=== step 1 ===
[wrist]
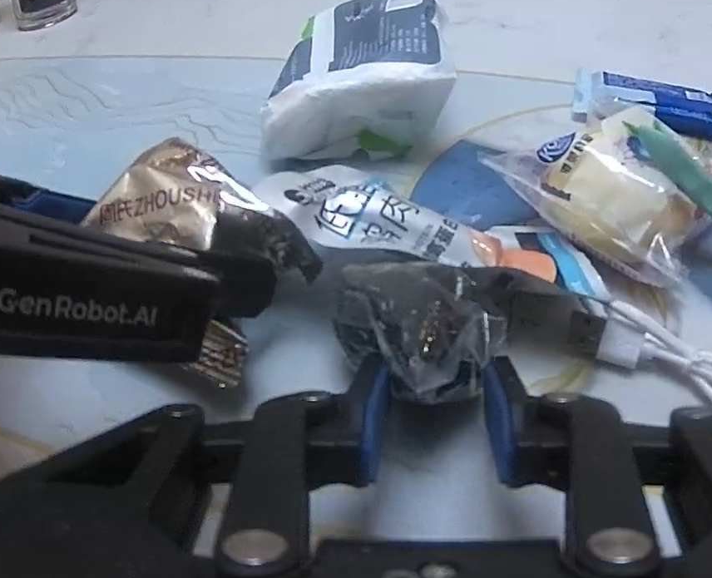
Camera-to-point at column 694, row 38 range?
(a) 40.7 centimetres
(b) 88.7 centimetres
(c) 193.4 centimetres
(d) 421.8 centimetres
(a) 40.7 centimetres
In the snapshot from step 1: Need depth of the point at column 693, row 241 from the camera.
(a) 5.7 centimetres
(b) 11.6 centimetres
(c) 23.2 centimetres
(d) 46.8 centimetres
(c) 23.2 centimetres
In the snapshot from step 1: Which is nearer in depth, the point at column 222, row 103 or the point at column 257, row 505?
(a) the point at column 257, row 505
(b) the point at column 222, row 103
(a) the point at column 257, row 505
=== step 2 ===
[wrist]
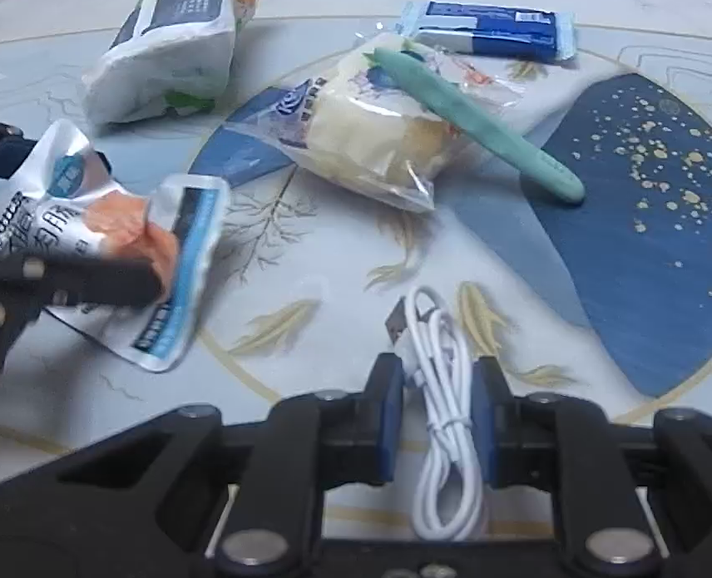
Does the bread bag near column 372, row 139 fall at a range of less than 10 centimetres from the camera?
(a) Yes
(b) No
(b) No
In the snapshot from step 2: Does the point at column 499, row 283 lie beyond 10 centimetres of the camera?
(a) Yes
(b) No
(a) Yes
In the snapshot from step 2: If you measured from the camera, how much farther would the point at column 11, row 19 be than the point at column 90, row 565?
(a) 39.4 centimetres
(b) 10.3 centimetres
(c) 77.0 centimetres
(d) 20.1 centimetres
(a) 39.4 centimetres
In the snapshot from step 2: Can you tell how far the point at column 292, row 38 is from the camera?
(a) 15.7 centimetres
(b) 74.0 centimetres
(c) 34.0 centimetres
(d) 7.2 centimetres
(c) 34.0 centimetres
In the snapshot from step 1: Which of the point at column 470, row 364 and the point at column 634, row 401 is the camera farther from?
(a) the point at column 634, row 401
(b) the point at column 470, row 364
(a) the point at column 634, row 401
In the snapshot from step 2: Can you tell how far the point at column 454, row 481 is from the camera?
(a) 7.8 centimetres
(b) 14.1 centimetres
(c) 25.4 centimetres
(b) 14.1 centimetres
